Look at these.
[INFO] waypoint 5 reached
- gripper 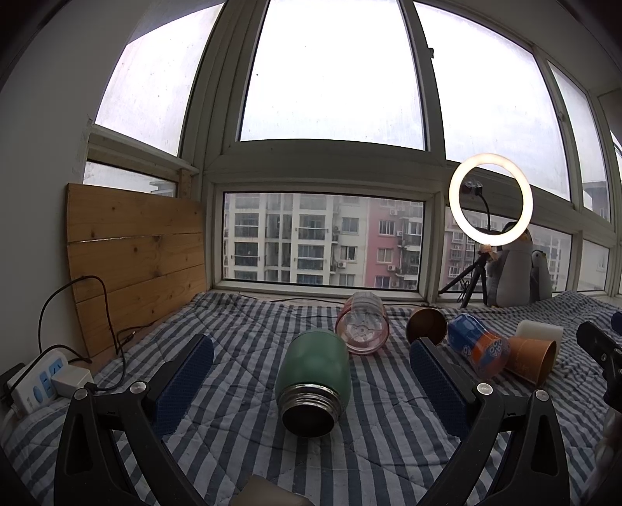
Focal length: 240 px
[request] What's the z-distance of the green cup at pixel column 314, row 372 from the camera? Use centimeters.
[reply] 19.9
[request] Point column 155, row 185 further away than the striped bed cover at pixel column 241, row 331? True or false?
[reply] true
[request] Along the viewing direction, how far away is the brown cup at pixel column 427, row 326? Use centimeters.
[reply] 37.2
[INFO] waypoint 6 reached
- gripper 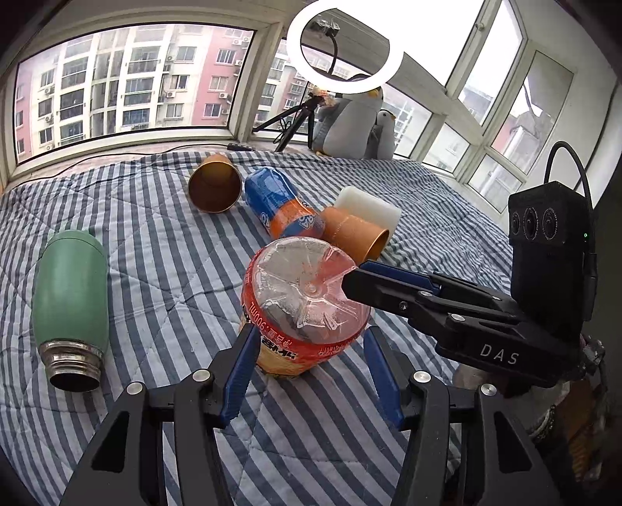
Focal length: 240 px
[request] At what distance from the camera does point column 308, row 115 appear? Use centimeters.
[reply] 50.7
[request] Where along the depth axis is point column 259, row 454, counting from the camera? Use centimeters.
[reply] 13.5
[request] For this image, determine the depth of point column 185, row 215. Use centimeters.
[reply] 28.0
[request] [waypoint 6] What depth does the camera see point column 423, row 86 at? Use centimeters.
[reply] 67.8
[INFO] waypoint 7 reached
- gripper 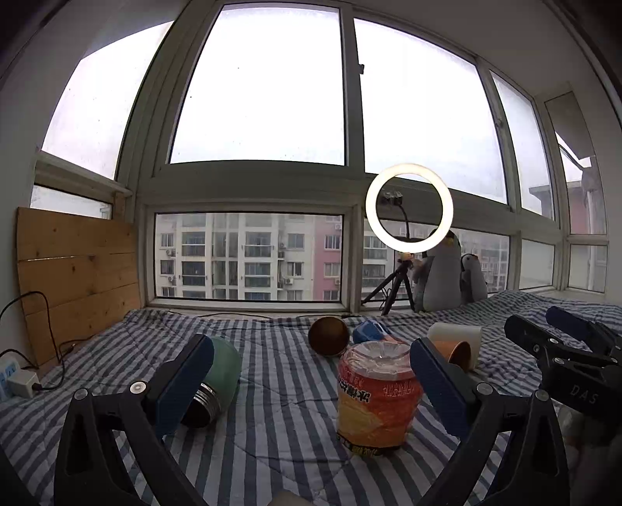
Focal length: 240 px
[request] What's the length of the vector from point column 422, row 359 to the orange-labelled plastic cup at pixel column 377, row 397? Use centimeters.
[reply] 9.1
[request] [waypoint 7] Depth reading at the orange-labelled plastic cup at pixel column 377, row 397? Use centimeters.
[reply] 16.3
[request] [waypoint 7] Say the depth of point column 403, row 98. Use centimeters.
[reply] 74.8
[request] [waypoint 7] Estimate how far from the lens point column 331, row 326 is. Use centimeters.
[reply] 41.4
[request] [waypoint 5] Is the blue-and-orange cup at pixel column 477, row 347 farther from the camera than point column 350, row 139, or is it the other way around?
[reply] point column 350, row 139
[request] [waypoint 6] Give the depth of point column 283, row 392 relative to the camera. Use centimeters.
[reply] 17.9
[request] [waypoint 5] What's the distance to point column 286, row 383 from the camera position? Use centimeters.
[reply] 19.5
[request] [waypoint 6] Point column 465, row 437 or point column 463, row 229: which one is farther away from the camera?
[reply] point column 463, row 229
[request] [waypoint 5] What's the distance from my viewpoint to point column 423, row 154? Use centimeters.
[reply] 60.0
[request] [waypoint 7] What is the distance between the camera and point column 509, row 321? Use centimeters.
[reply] 12.9
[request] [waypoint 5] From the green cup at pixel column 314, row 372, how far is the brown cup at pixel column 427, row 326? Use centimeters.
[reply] 26.3
